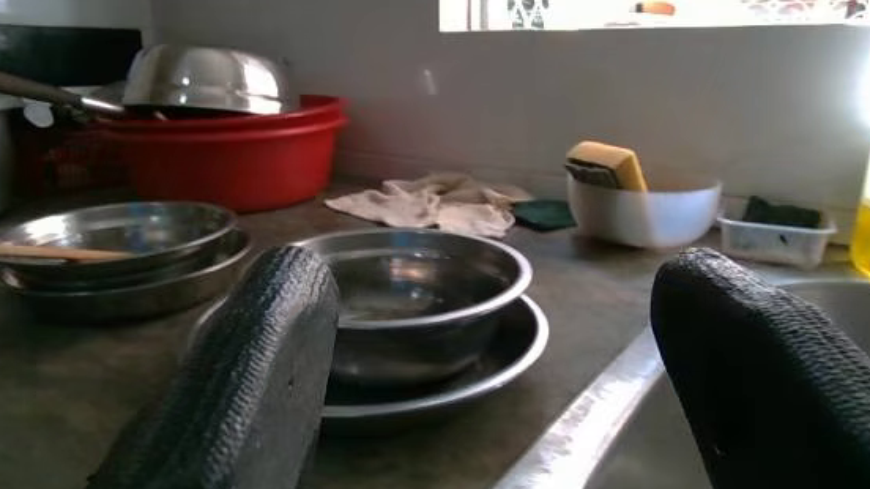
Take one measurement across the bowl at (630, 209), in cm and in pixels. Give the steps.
True span ≈ 12.2 cm
Opposite edges: (571, 209), (716, 209)
Span in pixels = 716 − 571 = 145 px
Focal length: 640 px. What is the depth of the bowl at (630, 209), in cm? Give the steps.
Depth = focal length × true span / span in pixels = 640 × 12.2 / 145 = 53.8 cm
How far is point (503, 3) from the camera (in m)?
0.87
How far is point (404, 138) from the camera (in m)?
0.83
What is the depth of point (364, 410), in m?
0.26
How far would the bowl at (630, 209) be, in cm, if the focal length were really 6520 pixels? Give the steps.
Depth = focal length × true span / span in pixels = 6520 × 12.2 / 145 = 548.6 cm
